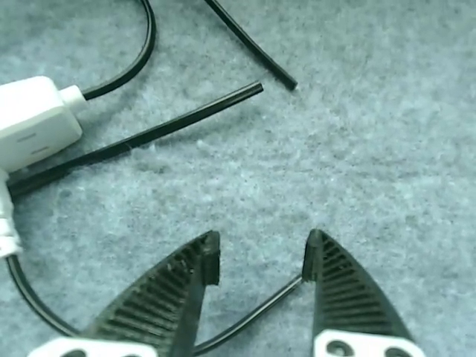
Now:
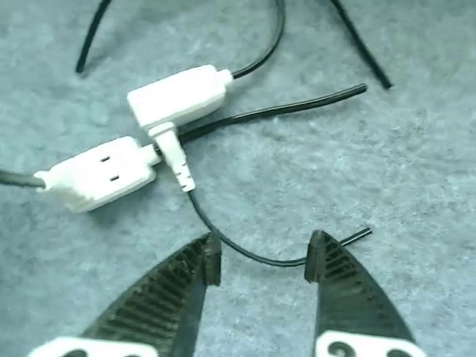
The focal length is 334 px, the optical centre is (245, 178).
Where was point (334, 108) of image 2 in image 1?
[228, 121]
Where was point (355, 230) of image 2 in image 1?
[286, 281]
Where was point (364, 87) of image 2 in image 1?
[260, 85]
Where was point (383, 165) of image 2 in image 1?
[306, 182]
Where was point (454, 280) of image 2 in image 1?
[449, 335]
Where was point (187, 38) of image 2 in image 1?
[35, 66]
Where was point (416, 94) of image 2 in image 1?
[329, 90]
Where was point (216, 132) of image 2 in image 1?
[71, 174]
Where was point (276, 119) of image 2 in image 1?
[154, 145]
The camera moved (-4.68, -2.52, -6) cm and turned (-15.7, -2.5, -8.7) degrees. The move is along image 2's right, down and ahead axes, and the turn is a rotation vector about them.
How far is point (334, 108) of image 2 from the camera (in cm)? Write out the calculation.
Match in image 1: (228, 121)
Lens distortion: small
With the camera's turn undone = (228, 121) rotated by (15.7, 2.5, 8.7) degrees = (259, 19)
Disparity in y = 19 - 108 = -89 px
Pixels from centre = 19 - 178 = -159 px
Depth = (focal length * move down - pixels from centre * move ahead) / disparity = (334 * (-2.52) - (-159) * (-6)) / (-89) = (-841.68 - 954) / (-89) = -1795.68 / (-89) = 20.2 cm
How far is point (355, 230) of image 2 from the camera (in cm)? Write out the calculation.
Match in image 1: (286, 281)
Lens distortion: small
With the camera's turn undone = (286, 281) rotated by (15.7, 2.5, 8.7) degrees = (290, 193)
Disparity in x = 290 - 355 = -65 px
Pixels from centre = 290 - 245 = 45 px
Depth = (focal length * move right - pixels from centre * move ahead) / disparity = (334 * (-4.68) - 45 * (-6)) / (-65) = (-1563.12 - (-270)) / (-65) = -1293.12 / (-65) = 19.9 cm
